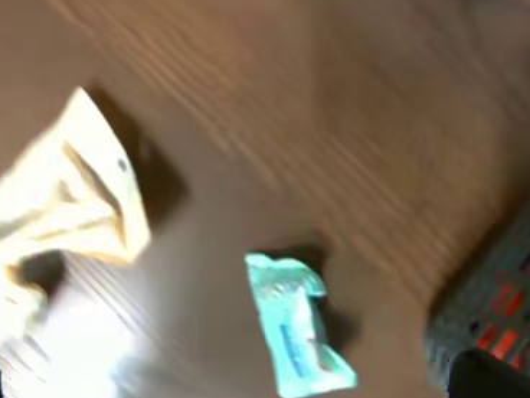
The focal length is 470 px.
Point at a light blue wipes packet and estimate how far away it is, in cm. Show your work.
Position in the image: (313, 372)
Endpoints: (285, 258), (319, 392)
Apparent span = √((319 − 285)² + (392 − 258)²) = 138 px
Physical span ≈ 11.8 cm
Distance = focal length × physical span ÷ apparent span = 470 × 11.8 ÷ 138 = 40.2 cm
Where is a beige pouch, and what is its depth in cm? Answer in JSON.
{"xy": [64, 201], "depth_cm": 38.3}
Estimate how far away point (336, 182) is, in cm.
42.8
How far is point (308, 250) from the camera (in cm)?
42.8
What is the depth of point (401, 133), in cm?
42.9
